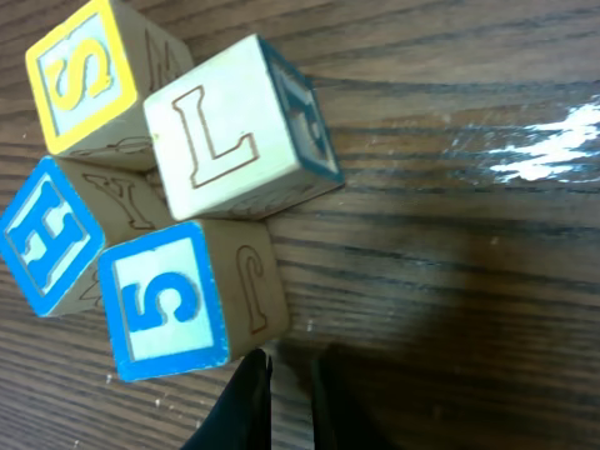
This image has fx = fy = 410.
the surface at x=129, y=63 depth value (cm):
9
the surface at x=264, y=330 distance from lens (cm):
9
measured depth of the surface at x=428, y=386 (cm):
9
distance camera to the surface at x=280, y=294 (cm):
11
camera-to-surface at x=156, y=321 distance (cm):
9
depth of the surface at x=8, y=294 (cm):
15
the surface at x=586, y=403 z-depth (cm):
8
